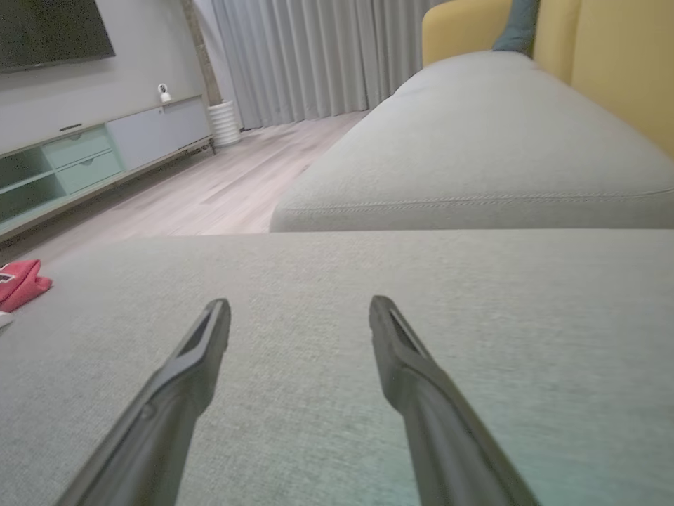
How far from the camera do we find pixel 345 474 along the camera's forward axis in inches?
4.91

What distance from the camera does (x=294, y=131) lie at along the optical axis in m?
3.319

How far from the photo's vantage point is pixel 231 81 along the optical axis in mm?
3737

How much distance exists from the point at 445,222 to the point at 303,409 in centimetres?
36.3

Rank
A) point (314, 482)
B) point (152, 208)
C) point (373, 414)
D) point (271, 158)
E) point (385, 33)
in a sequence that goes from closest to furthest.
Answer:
point (314, 482) < point (373, 414) < point (152, 208) < point (271, 158) < point (385, 33)

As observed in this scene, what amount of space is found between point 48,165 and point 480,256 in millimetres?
2295

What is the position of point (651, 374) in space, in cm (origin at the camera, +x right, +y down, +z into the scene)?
(12.6, 4.9, 14.6)

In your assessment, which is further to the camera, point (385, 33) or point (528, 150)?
point (385, 33)

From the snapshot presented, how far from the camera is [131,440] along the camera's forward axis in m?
0.056

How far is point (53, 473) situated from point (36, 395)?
7.5 cm

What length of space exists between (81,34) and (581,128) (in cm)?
286.9

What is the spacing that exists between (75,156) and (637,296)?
2.449 m

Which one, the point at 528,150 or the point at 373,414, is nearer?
the point at 373,414

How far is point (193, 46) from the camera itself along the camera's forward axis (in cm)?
322.8

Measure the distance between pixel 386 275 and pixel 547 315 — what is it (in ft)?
0.314

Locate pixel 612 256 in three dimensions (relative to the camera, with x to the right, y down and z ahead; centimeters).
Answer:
(16.9, 0.3, 23.1)

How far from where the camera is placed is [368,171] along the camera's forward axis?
547 millimetres

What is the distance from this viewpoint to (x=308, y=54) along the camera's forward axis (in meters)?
3.440

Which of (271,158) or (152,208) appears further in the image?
(271,158)

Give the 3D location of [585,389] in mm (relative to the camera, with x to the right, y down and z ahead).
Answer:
(98, 55, 143)

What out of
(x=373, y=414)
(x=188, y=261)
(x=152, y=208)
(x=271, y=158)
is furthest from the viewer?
(x=271, y=158)

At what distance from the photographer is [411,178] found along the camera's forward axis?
1.656 feet

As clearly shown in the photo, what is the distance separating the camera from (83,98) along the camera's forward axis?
2268 mm
